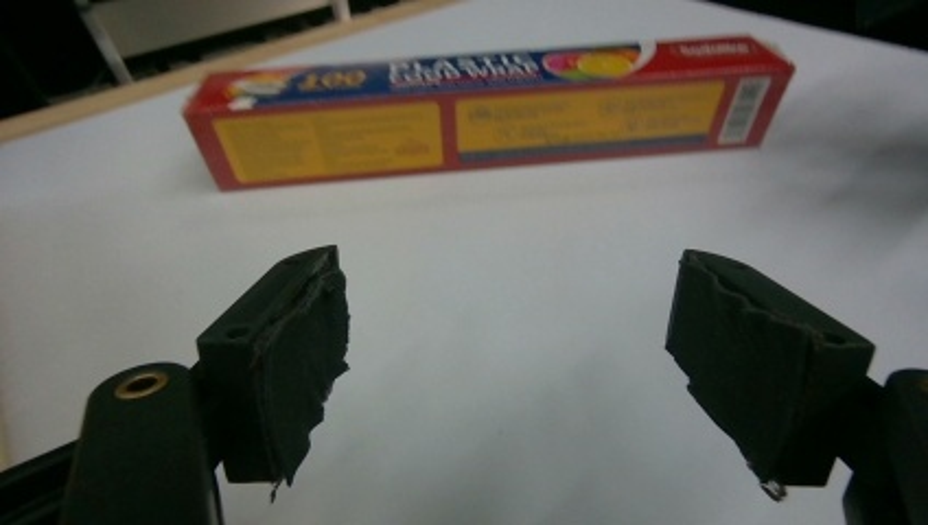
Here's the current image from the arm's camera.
Prompt: Judging by the image, how wide do you think the box is? Tell me briefly.
Response: I'd say 6.6 centimetres.

Prompt: Work out how long the box is. Tell me briefly.
Response: It measures roughly 33.6 centimetres.

Prompt: Say the depth of the box. Tell me briefly.
Response: Approximately 26.7 centimetres.

